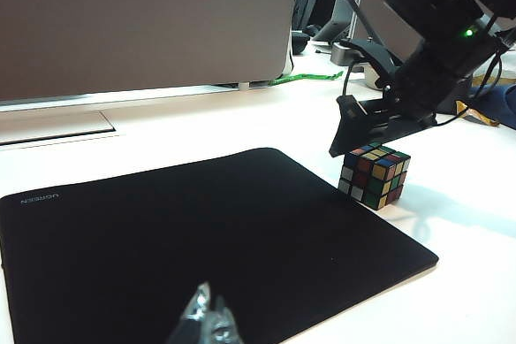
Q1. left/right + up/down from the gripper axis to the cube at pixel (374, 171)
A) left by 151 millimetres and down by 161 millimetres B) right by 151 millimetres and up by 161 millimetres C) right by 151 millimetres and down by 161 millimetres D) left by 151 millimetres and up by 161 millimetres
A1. C

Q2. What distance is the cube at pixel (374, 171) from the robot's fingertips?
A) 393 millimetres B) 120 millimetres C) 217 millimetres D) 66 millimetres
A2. A

